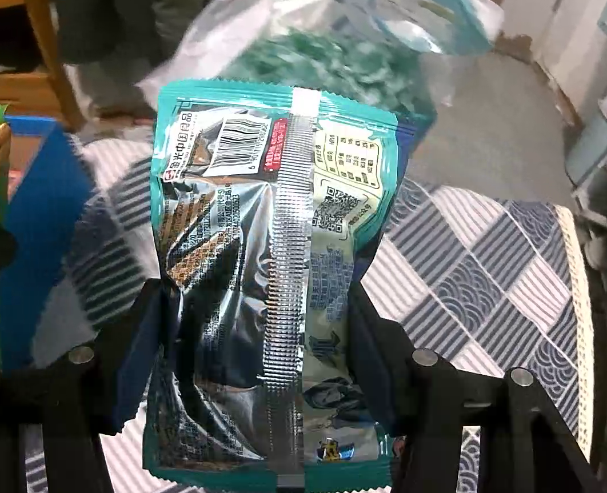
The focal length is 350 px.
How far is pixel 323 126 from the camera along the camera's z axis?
4.38 inches

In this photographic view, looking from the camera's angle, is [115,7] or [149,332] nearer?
[149,332]

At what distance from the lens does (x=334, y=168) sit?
0.356ft

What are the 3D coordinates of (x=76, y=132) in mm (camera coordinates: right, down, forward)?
(-608, -297, 772)

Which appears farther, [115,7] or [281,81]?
[115,7]

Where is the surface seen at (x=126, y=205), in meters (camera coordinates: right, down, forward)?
(-0.176, -0.038, 0.320)

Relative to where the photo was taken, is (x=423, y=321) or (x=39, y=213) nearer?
(x=39, y=213)

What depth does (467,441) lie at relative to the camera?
0.285 metres

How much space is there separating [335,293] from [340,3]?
0.513 metres

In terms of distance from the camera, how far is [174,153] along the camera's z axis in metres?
0.107

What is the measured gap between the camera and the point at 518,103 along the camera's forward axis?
1.165 metres

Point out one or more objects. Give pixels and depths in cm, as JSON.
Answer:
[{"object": "tablecloth", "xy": [485, 287], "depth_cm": 36.3}]

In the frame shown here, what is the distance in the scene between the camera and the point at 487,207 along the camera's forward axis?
380 millimetres

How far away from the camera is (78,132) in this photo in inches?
30.50

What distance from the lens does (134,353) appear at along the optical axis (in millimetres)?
76

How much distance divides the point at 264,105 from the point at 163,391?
0.321 ft

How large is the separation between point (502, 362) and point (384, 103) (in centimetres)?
34.4

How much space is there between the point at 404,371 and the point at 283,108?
0.089m
